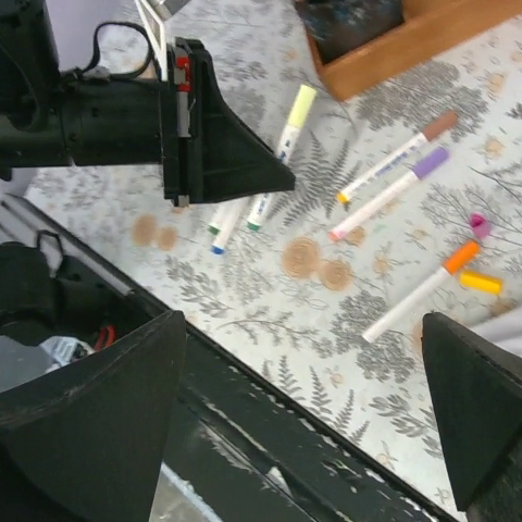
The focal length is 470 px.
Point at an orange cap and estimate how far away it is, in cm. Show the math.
Pixel: (465, 252)
Opposite edges: (447, 271), (475, 242)
Span in the image = sqrt((475 - 447)^2 + (271 - 242)^2) = 40 px
True span ≈ 3.1 cm
Distance = focal length * true span / span in the image = 470 * 3.1 / 40 = 36.4 cm
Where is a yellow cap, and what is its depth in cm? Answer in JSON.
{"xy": [479, 282], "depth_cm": 35.8}
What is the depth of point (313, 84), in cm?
48.1
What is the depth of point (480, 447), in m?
0.100
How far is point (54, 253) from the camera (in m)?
0.603
